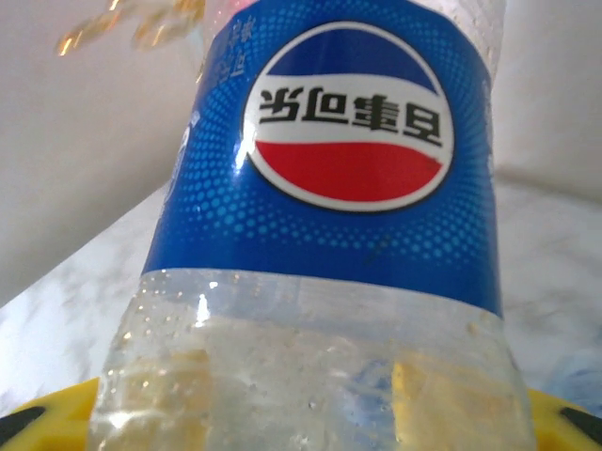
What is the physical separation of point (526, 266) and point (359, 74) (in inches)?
15.02

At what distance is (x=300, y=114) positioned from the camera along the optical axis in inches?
3.15

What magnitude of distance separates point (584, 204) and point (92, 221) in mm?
748

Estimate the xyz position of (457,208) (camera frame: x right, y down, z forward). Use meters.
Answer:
(0.034, -0.004, 0.080)

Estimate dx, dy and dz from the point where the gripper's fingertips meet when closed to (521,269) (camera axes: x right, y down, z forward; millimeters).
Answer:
(230, 6, 290)

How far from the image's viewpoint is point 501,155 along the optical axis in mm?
462

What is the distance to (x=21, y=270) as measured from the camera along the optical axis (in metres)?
0.61

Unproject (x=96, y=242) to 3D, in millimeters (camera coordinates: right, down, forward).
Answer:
(-334, 23, 601)

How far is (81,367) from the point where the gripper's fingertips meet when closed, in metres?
0.45

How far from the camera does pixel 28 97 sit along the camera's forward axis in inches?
21.30

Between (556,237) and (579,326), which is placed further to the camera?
(556,237)

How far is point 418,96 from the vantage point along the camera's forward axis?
8.4 centimetres

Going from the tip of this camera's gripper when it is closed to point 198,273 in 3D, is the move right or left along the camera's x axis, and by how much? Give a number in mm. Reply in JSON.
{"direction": "left", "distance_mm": 21}

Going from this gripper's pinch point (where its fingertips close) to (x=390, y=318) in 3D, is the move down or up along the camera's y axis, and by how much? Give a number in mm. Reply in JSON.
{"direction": "up", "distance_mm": 19}

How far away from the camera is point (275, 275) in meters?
0.07

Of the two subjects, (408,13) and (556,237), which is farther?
(556,237)

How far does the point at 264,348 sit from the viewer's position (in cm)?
6.7

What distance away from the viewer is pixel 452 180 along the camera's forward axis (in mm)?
81

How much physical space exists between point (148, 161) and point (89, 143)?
11.0 cm

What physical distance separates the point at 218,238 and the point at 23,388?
0.52 m

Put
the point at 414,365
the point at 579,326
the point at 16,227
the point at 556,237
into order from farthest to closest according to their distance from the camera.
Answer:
the point at 16,227
the point at 556,237
the point at 579,326
the point at 414,365

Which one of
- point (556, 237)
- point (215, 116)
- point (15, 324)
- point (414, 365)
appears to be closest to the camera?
point (414, 365)

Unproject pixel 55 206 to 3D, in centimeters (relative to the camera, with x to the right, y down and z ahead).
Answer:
(-41.3, -3.8, 61.9)

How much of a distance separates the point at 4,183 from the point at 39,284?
16.1cm

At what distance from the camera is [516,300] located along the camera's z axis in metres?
0.36

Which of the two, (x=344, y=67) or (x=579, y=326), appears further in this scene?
(x=579, y=326)

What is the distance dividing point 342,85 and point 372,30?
18 millimetres
